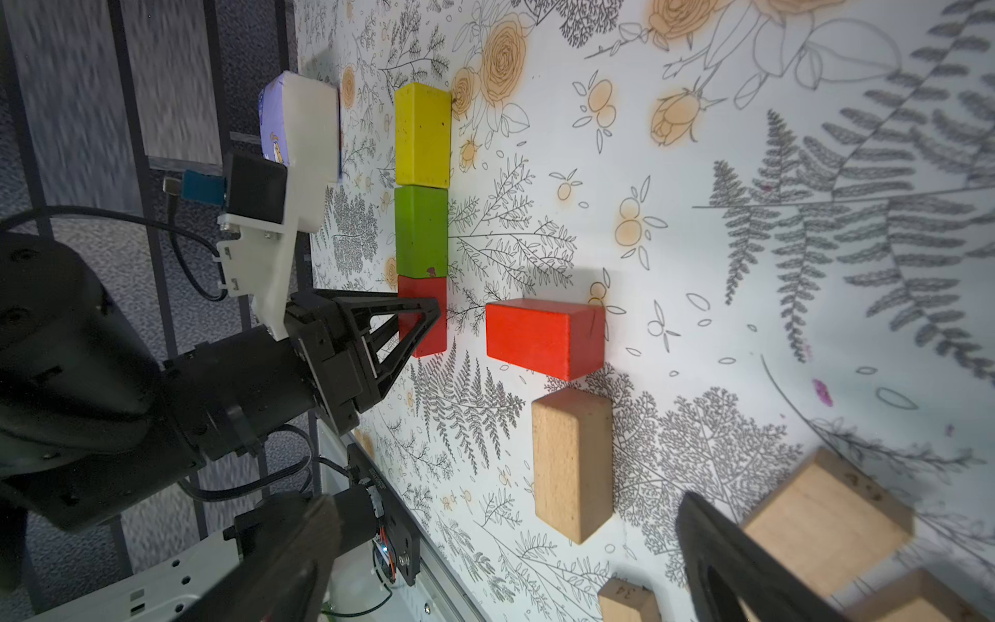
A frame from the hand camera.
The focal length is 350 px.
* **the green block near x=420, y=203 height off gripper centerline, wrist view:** 4cm up.
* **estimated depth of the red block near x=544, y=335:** 16cm.
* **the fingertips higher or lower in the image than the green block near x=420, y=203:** Lower.
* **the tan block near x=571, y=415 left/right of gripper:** Right.
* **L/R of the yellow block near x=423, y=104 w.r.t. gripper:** Left.
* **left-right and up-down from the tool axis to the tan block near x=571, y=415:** 3cm right, then 2cm down.
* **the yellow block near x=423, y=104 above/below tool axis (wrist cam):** 10cm up.
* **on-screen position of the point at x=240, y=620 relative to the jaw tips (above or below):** Below.
